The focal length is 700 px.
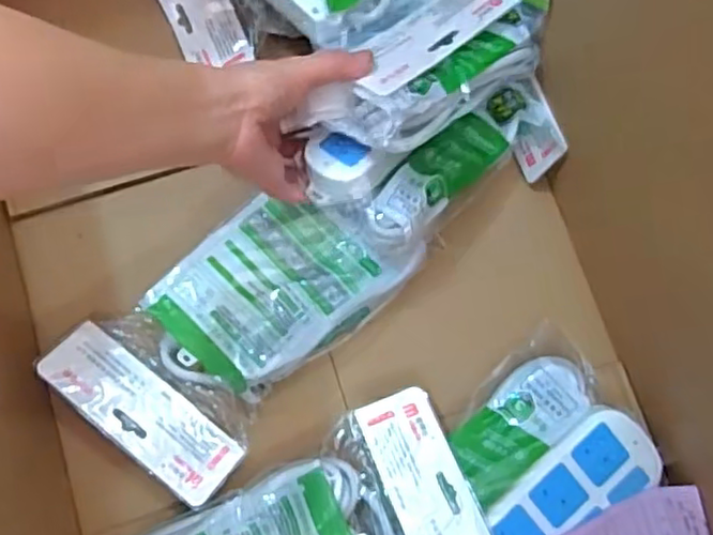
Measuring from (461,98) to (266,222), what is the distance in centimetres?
17.3

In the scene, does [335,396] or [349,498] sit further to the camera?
[335,396]

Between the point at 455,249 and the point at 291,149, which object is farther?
the point at 455,249

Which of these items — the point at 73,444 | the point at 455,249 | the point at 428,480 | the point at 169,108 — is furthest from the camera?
the point at 455,249

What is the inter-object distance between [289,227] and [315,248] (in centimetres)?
2.6

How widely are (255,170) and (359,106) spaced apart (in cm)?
8.3

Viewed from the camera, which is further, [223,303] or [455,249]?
[455,249]

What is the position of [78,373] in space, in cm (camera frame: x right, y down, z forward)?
(-20.2, 7.8, 51.0)

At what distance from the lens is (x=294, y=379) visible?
1.808ft

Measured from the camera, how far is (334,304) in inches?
20.70

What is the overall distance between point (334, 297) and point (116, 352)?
16.9 cm

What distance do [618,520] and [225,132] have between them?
37.3cm

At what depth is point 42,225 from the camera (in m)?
0.566

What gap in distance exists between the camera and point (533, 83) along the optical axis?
54.4cm

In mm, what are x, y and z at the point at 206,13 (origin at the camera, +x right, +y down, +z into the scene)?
(-128, -216, 594)

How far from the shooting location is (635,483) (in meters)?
0.499

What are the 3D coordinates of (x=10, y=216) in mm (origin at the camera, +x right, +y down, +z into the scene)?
(-276, -41, 559)

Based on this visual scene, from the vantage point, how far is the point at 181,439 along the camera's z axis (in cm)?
51.3

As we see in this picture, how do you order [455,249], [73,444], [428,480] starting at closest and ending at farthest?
[428,480] < [73,444] < [455,249]

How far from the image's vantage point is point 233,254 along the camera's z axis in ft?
1.739

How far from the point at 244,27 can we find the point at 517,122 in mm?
242

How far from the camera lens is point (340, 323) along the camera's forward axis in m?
0.534

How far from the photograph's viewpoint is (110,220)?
22.59 inches
